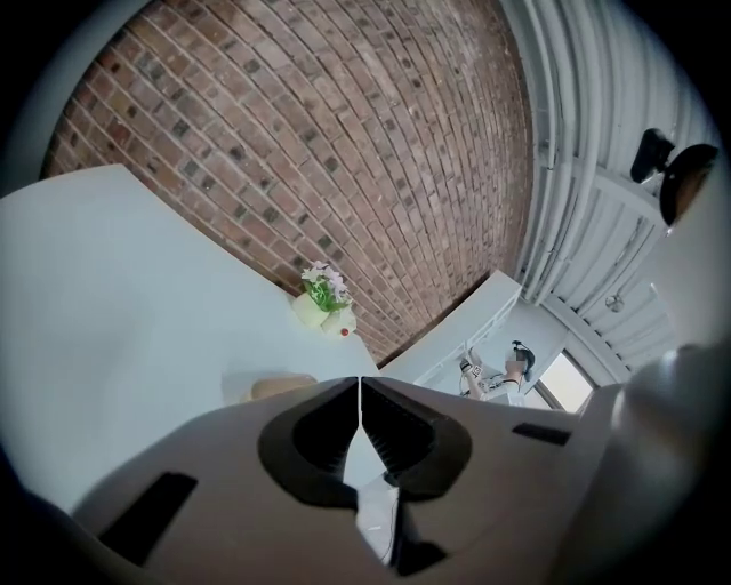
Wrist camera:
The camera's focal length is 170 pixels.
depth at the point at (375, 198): 0.534 metres
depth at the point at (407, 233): 0.682 metres
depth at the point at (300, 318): 0.523 metres
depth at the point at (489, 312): 1.085 metres
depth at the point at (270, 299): 0.465 metres
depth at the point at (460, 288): 1.206 metres
